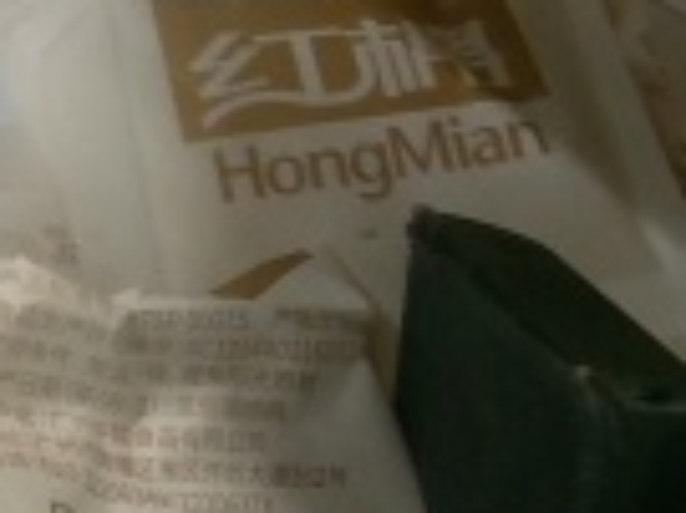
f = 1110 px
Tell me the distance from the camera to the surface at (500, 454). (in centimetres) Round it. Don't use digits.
Eight centimetres.

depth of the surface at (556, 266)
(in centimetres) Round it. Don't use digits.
Nine centimetres.

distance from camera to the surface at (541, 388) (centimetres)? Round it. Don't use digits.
Eight centimetres.

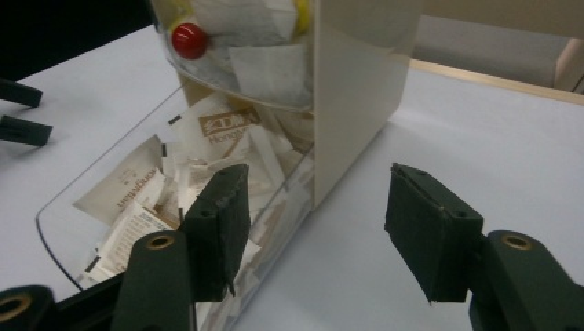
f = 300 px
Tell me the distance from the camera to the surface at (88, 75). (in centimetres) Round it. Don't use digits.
Forty-one centimetres.

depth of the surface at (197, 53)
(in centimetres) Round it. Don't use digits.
Fifteen centimetres.

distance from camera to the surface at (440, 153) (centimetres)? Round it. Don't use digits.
Twenty-eight centimetres.

